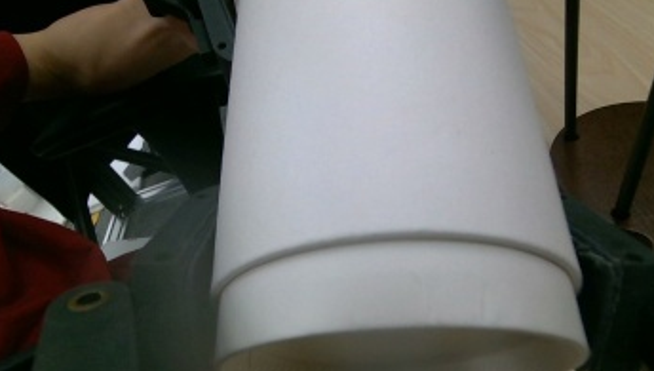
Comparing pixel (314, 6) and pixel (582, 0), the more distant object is pixel (582, 0).
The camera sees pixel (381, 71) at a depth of 2.5 inches.
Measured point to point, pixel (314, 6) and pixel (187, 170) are 17.3 inches apart.
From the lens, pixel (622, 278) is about 2.6 inches away.
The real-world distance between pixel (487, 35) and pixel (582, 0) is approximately 15.7 inches.
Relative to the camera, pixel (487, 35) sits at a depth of 2.8 inches.
